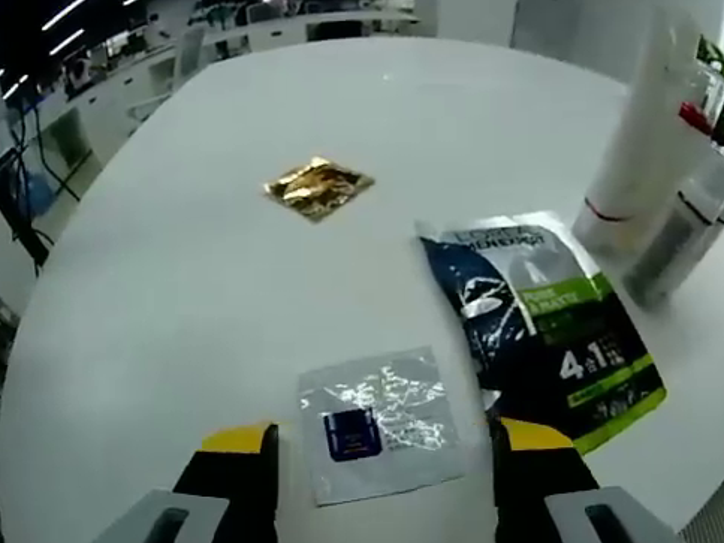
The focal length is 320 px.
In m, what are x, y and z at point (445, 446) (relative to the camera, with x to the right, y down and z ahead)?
(0.035, 0.075, 0.118)

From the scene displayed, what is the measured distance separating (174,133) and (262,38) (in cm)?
188.7

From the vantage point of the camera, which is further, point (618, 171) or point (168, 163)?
point (168, 163)

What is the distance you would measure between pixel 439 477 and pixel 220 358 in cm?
12.1

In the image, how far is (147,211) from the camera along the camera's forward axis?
242 mm

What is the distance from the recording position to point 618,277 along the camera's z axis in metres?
0.171

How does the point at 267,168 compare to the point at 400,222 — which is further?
the point at 267,168

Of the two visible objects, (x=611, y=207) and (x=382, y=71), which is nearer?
(x=611, y=207)

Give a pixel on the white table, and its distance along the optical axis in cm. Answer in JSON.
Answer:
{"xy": [166, 281], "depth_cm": 18.5}

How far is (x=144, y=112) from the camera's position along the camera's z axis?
3.981ft

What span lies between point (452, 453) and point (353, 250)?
127 mm

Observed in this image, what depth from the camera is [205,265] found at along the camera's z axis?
0.192m

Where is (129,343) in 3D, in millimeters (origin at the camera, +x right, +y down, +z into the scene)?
(-147, 42, 155)

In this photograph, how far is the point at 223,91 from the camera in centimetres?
47.0

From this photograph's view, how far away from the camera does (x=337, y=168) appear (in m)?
0.256

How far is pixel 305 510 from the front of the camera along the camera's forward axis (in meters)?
0.102

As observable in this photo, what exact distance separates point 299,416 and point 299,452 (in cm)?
1.7

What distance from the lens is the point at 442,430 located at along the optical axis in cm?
12.3

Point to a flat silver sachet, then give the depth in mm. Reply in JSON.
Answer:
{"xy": [379, 421], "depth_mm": 127}
